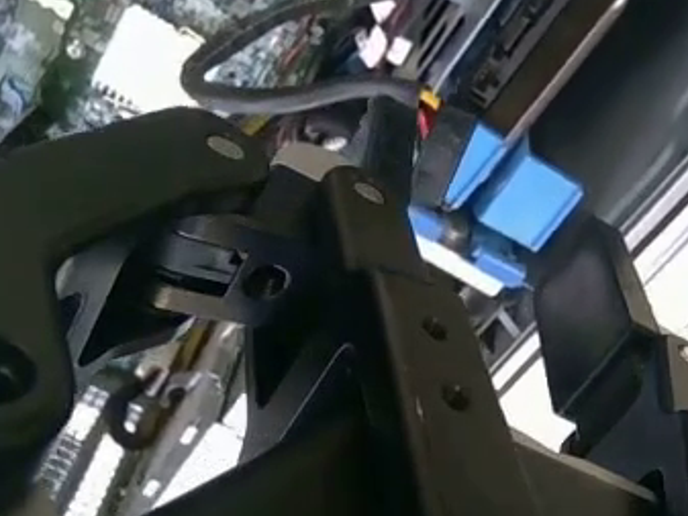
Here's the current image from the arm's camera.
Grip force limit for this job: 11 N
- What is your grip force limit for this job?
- My grip force limit for this job is 11 N.
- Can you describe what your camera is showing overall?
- Dark mechanical linkages with pivots and holes fill much of the foreground. Behind them are green circuit boards, a thick black cable and some bright blue parts. The right side has dark panels and bright, pale areas.
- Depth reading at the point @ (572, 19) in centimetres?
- It's roughly 21.0 cm from the lens.
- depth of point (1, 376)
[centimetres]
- Its depth is about 7.4 cm.
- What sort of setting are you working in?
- Among electronics and circuit boards
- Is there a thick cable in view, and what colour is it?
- Yes, a thick black cable curves across the upper part of the view.
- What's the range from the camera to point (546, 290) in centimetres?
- The depth is 15.7 cm.
